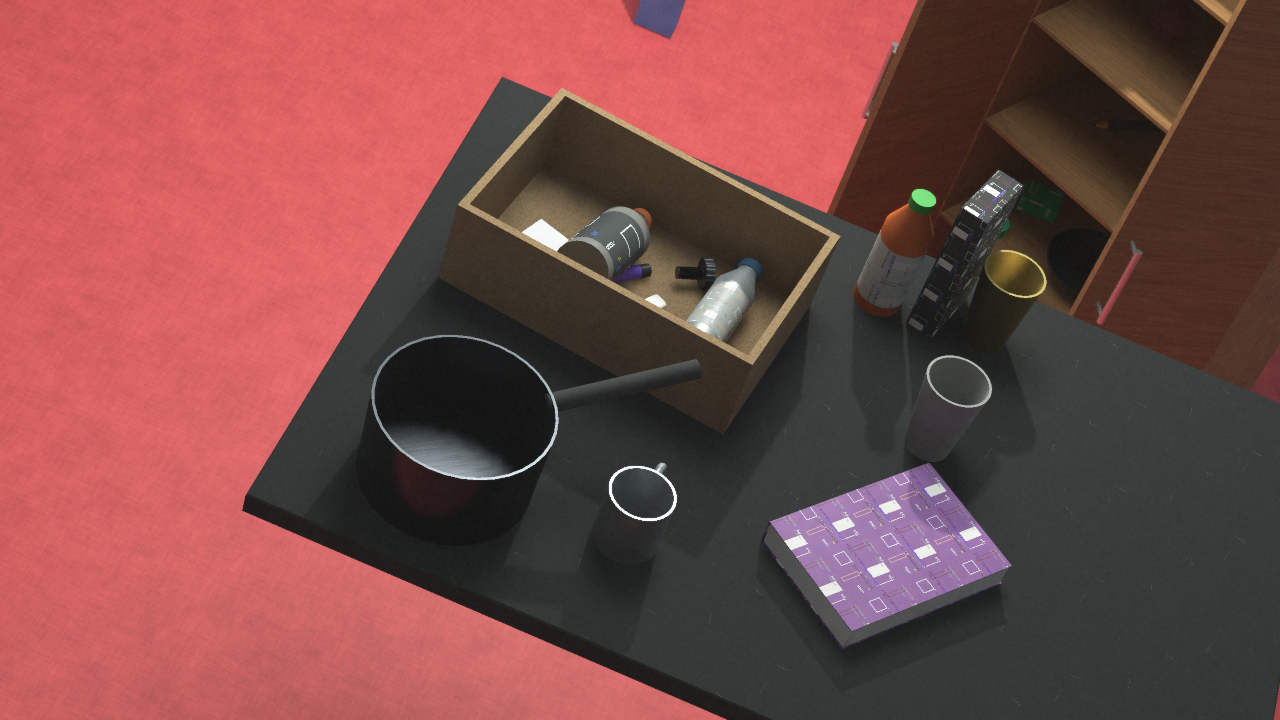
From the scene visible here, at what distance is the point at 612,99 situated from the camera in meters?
4.614

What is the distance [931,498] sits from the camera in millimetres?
2803

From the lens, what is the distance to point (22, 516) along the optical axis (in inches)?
143.89

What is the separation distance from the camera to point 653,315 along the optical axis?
109.15 inches

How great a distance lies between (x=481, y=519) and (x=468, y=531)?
0.073 feet

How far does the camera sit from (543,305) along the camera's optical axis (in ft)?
9.317

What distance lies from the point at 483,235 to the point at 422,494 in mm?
373

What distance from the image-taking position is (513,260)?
9.245ft

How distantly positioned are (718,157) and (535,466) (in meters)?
2.064

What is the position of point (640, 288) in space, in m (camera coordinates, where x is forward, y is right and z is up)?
(2.957, 0.001, 0.085)

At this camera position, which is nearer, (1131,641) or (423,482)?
(423,482)

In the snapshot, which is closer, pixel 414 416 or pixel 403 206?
pixel 414 416

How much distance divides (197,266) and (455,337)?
150.1 cm

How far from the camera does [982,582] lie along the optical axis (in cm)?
275.8

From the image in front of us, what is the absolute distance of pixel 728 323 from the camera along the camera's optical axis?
9.480 feet

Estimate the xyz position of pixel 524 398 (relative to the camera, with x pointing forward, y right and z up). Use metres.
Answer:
(2.699, -0.125, -0.042)

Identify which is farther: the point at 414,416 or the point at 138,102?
the point at 138,102

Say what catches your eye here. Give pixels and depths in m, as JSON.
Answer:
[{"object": "pot", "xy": [469, 433], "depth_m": 2.736}, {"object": "cup", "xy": [946, 406], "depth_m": 2.807}]
